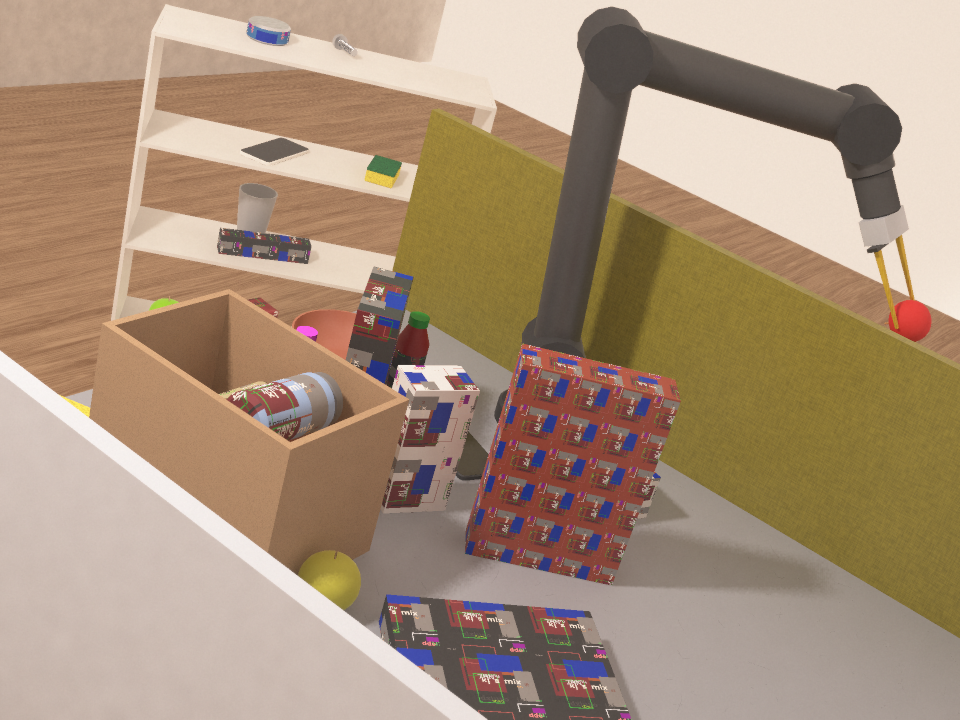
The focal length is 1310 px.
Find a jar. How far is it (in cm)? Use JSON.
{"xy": [293, 404], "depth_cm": 147.4}
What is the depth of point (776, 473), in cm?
189.3
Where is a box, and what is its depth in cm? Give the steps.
Position in the image: (570, 464)
Edge pixels: (492, 442), (647, 489)
Apparent size = √((647 - 492)² + (489 - 442)²) = 162 px
Real size ≈ 20.1 cm
Distance from the camera = focal length × real size / apparent size = 1310 × 20.1 / 162 = 162.5 cm
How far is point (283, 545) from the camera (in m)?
1.446
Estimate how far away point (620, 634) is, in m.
1.600
